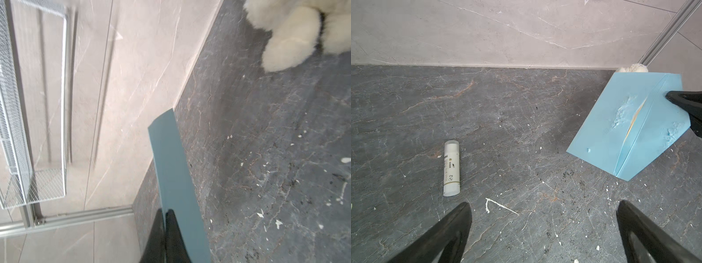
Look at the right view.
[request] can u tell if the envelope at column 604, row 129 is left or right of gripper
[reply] Right
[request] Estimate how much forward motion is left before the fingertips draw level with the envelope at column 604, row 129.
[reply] About 17.2 cm
